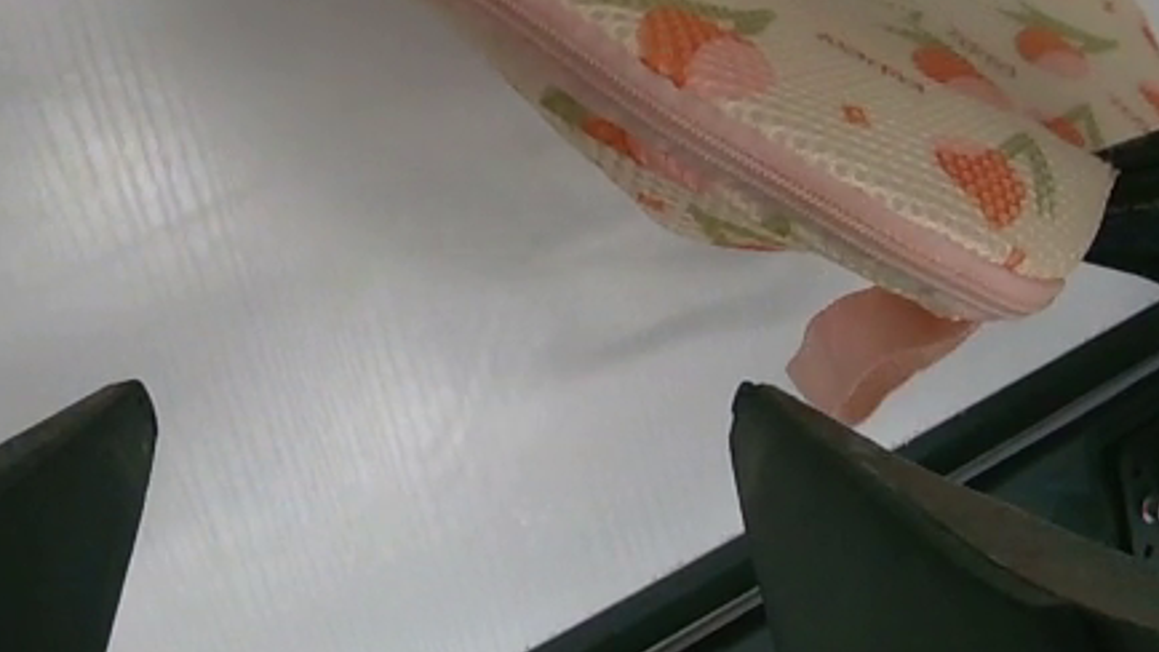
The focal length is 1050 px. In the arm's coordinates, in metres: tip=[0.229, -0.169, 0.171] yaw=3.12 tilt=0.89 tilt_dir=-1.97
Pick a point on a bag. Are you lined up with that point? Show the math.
Bag: pixel (797, 6)
Going straight down, the gripper lands at: (205, 305)
Error right in the image ≈ 0.087 m
Error up in the image ≈ 0.066 m
Image right, in the arm's axes = (cos(yaw), sin(yaw)) = (cos(3.12), sin(3.12)) = (-1.000, 0.022)
Image up, in the arm's axes = (-sin(yaw), cos(yaw)) = (-0.022, -1.000)
Move = error right · image right + error up · image up = 0.087 · (-1.000, 0.022) + 0.066 · (-0.022, -1.000) = (-0.088, -0.064) m
New position = tip + move = (0.229, -0.169) + (-0.088, -0.064) = (0.141, -0.233) m
Distance to move = √((-0.088)² + (-0.064)²) = 0.109 m
Lined up (within 0.02 m)? 0.109 ≥ 0.02, so no
